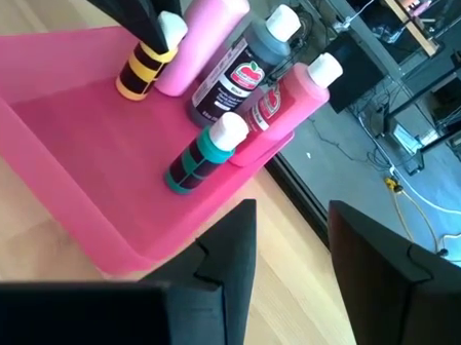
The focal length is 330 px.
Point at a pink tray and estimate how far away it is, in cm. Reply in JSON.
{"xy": [88, 144], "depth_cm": 29.7}
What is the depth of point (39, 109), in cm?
28.3
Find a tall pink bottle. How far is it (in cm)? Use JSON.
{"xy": [299, 93], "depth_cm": 32.8}
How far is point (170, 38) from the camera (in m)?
0.305
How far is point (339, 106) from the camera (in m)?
2.808
